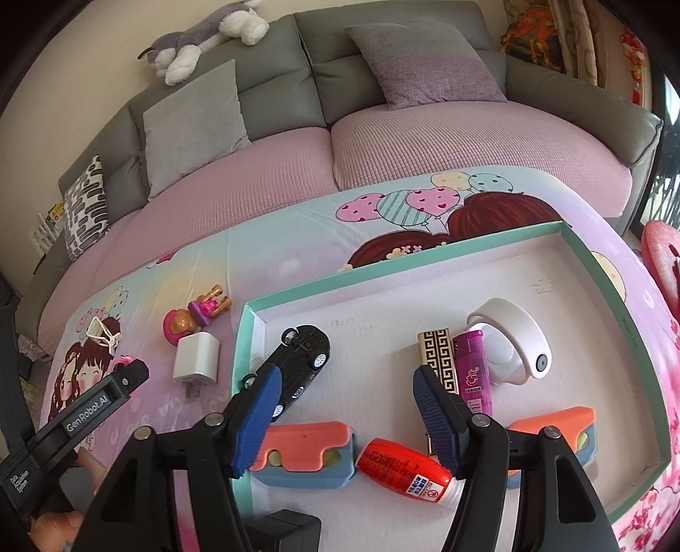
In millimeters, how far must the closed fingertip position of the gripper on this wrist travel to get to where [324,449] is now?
51

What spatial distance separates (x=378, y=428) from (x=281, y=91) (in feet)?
3.131

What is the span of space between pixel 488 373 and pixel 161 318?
0.346m

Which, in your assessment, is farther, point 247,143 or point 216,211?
point 247,143

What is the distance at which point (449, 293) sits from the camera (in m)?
0.191

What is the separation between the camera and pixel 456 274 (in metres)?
0.198

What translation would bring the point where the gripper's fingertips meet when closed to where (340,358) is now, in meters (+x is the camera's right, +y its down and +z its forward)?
(-0.004, 0.005, 0.056)

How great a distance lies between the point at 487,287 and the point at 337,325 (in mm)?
123

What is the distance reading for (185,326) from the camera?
215 millimetres

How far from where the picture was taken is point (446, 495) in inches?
3.95

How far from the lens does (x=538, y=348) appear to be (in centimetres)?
11.0

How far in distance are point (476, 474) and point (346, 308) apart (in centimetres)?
16.5

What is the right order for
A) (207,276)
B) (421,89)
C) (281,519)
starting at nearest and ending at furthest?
(281,519) → (207,276) → (421,89)

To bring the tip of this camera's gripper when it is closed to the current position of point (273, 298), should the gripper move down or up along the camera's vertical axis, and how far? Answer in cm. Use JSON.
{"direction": "up", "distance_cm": 3.7}

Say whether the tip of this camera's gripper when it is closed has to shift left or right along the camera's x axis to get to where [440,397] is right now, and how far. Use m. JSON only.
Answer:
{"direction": "right", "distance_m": 0.034}

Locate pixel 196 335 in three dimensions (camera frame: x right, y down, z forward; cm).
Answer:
(-13.4, 3.3, 20.9)

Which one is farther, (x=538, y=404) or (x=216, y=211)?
(x=216, y=211)

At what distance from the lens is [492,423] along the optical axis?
69mm

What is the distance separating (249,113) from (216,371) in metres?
0.837

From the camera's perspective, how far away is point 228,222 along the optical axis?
1.315 feet

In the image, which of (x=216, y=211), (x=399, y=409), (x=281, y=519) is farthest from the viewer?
(x=216, y=211)

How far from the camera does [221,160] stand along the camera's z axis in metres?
0.623

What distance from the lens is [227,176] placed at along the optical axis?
514 mm

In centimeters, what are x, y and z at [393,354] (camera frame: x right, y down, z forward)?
(3.4, 3.8, 17.6)

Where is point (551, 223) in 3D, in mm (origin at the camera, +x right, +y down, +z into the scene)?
(179, -66, 167)

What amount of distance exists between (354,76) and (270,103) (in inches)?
11.31

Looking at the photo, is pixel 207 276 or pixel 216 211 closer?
pixel 207 276
